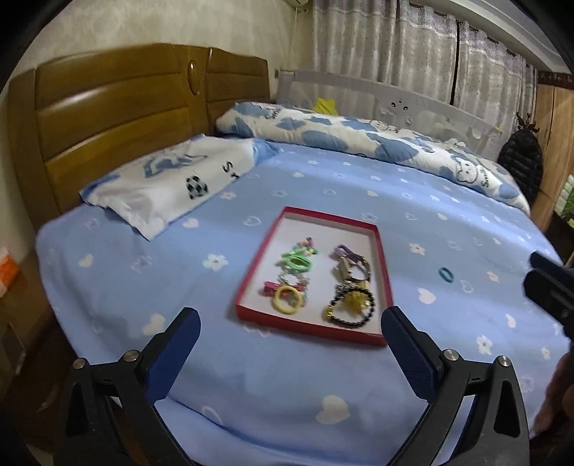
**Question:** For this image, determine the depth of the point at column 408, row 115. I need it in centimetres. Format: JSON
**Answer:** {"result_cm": 131.2}

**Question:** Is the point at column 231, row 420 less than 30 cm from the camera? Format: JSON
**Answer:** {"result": true}

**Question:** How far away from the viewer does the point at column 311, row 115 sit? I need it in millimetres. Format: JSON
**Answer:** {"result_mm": 1101}

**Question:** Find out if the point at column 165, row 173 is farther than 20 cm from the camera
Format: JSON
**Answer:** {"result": true}

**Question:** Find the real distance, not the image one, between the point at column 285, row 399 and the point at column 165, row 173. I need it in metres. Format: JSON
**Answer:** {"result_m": 0.625}

